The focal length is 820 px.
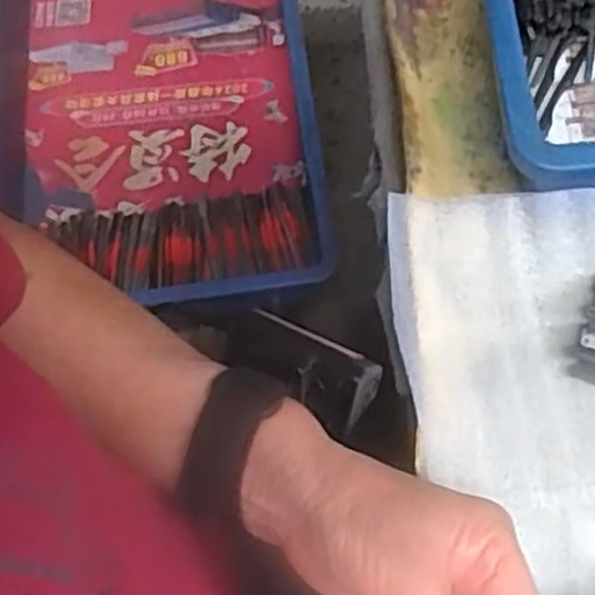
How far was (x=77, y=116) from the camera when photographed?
2.631 ft

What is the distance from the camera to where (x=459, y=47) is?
0.501 m

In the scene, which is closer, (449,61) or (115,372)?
(115,372)

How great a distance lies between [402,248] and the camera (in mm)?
418

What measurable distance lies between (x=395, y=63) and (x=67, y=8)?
0.500 meters

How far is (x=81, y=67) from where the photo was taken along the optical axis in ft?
2.720

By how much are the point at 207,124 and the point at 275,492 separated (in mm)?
537

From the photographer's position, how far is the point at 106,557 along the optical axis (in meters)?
0.272

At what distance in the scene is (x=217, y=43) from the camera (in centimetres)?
82.2

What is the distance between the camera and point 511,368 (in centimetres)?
40.8

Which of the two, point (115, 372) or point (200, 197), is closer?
point (115, 372)

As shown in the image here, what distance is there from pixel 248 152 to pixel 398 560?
538 millimetres

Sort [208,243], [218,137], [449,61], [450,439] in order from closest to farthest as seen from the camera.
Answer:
[450,439], [449,61], [208,243], [218,137]

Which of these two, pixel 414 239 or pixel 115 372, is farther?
pixel 414 239

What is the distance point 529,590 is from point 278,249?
45.7 centimetres

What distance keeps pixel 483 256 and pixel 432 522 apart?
18.2cm

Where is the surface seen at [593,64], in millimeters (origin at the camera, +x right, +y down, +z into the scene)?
(178, -140, 483)

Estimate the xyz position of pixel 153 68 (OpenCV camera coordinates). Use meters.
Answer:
(-0.140, -0.225, 0.821)

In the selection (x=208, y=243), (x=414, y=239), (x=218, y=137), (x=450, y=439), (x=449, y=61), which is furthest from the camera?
(x=218, y=137)

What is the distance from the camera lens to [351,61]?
117.8 cm

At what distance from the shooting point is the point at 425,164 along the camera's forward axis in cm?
45.9

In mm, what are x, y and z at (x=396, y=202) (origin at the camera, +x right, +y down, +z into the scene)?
(52, -50, 430)

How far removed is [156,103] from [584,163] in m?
0.513
